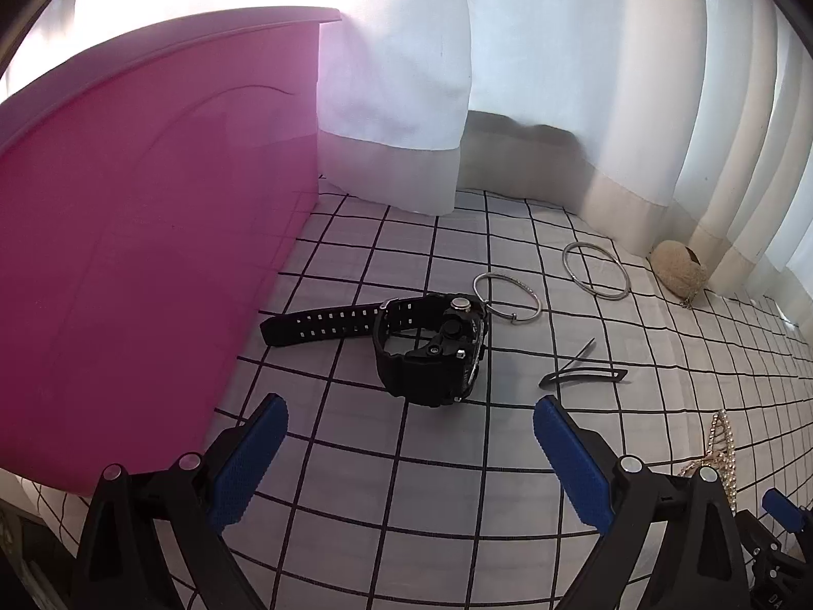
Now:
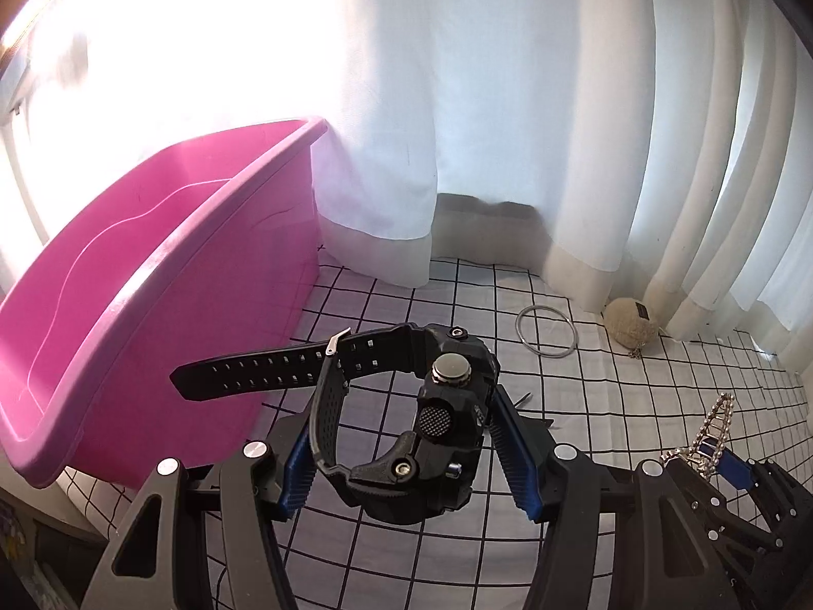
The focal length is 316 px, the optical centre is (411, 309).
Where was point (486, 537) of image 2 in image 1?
[562, 532]
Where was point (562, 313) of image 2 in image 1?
[609, 253]
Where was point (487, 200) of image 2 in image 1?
[521, 122]
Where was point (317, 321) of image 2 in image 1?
[315, 252]
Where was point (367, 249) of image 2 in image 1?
[381, 166]
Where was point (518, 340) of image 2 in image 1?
[569, 278]
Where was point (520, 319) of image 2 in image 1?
[566, 256]
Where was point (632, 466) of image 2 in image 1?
[703, 429]
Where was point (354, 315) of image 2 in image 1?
[364, 243]
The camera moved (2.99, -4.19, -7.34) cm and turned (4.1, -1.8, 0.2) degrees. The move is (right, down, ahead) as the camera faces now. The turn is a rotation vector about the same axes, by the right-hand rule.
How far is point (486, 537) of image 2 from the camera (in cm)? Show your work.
Same point in image 1: (562, 532)
Lens distortion: too large to triangulate
Depth ≈ 18.6 cm
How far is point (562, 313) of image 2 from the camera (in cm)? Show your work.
Same point in image 1: (609, 253)
Lens distortion: too large to triangulate
Depth ≈ 33.6 cm
